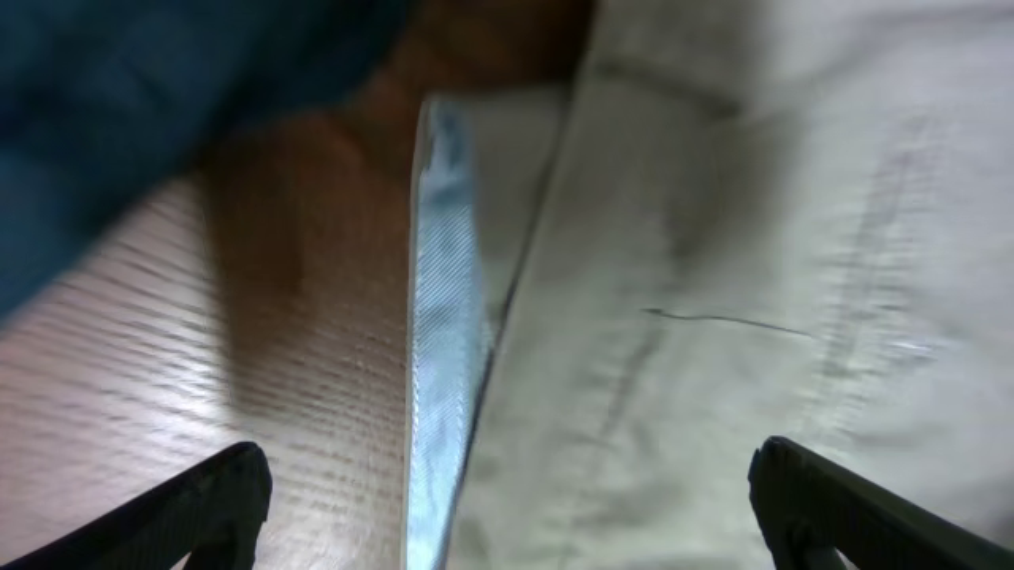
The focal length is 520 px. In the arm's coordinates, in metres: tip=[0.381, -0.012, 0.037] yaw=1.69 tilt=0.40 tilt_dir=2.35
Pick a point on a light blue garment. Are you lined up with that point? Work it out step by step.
Light blue garment: pixel (452, 342)
Where the gripper would land: (451, 372)
Offset right in the image ≈ 0.001 m
Offset up in the image ≈ 0.009 m
Image right, in the arm's axes = (cos(yaw), sin(yaw)) = (cos(1.69), sin(1.69)) = (-0.119, 0.993)
Image up, in the arm's axes = (-sin(yaw), cos(yaw)) = (-0.993, -0.119)
Move = offset right × image right + offset up × image up = 0.001 × (-0.119, 0.993) + 0.009 × (-0.993, -0.119) = (-0.009, 0.000) m
New position = tip + move = (0.381, -0.012) + (-0.009, 0.000) = (0.372, -0.012) m
Length of the move = √((-0.009)² + 0.000²) = 0.009 m
Lined up (within 0.02 m)? 0.009 < 0.02, so yes
